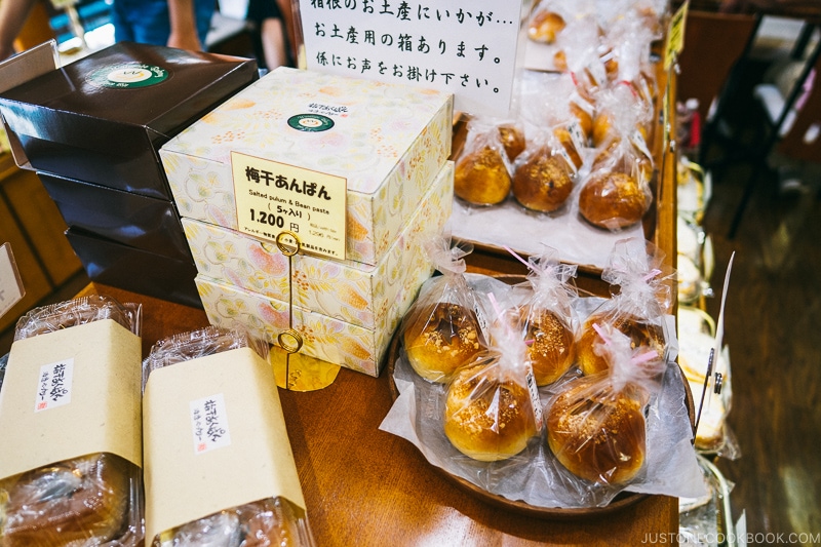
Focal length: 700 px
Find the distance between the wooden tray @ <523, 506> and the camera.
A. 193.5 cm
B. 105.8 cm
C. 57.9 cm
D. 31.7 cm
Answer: C
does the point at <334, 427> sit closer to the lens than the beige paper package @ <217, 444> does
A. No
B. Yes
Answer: A
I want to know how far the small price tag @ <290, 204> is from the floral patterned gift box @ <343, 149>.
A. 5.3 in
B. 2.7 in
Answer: B
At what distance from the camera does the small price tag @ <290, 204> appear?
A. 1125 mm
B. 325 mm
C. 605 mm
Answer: C
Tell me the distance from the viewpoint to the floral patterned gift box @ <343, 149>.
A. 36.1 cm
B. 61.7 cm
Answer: B
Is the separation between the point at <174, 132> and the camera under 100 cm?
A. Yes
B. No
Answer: A
